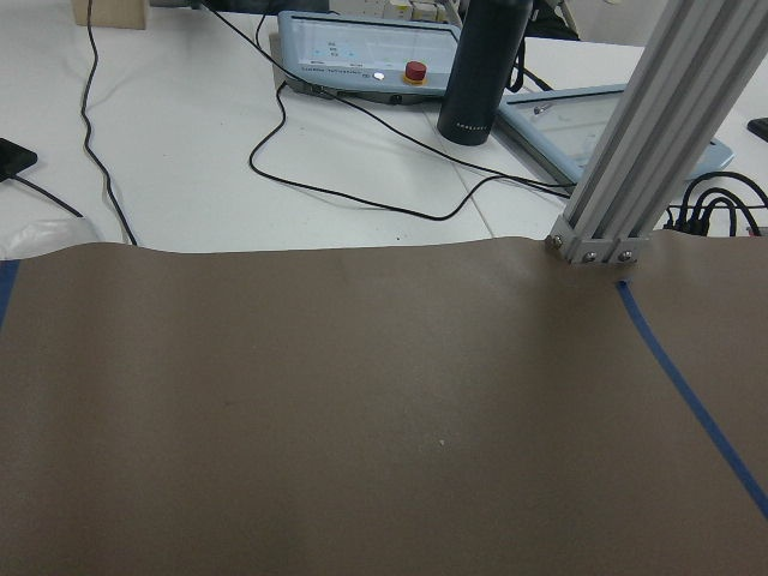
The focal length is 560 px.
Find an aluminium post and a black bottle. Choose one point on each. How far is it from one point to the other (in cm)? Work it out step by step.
Aluminium post: pixel (647, 132), depth ≈ 34.3 cm
Black bottle: pixel (479, 66), depth ≈ 66.0 cm
Difference in the image plane ≈ 17.5 cm
Depth difference = 66.0 - 34.3 = 31.7 cm
Distance = sqrt(difference in the image plane^2 + depth difference^2) = sqrt(17.5^2 + 31.7^2) = 36.2 cm
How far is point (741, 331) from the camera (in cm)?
40.3
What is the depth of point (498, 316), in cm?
37.3
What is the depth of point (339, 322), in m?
0.346
